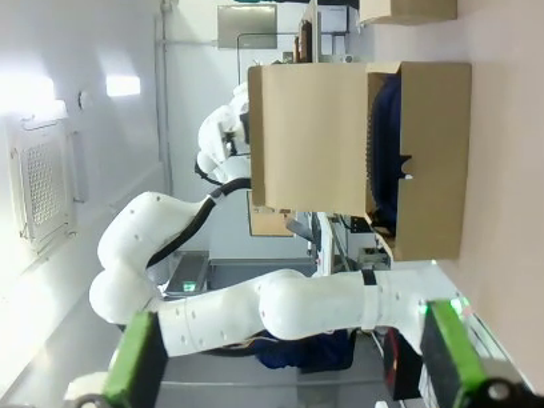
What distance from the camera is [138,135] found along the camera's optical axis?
5007mm

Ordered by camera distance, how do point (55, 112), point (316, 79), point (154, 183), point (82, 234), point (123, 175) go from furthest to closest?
point (154, 183) → point (123, 175) → point (82, 234) → point (55, 112) → point (316, 79)

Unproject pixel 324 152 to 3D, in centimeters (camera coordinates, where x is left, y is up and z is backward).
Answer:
(-8.4, 8.2, -76.1)

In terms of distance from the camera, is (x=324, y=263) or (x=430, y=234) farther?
(x=324, y=263)

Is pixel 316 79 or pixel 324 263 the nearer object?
pixel 316 79

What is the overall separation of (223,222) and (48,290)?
8.812ft

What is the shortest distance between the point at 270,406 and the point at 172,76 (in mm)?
4049

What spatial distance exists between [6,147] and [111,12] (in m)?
2.295

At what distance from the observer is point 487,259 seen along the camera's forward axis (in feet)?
1.599

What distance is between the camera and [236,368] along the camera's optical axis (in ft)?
14.194

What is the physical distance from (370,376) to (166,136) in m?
3.808

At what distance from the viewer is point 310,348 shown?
9.483 feet

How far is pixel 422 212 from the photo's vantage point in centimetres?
55.7

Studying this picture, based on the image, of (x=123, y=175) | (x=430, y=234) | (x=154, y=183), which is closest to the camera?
(x=430, y=234)

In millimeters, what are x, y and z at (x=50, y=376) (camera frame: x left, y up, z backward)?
(1478, -1166, -2843)

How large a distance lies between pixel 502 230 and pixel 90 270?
12.110ft

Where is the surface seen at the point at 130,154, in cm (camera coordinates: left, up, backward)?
(145.0, 50.6, -474.3)

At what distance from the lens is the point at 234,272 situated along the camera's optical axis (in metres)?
5.397

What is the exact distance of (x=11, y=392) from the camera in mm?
2392

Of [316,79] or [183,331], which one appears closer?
[316,79]

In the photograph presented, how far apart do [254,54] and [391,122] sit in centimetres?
540.5

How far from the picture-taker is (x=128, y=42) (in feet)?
15.357

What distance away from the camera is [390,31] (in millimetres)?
847
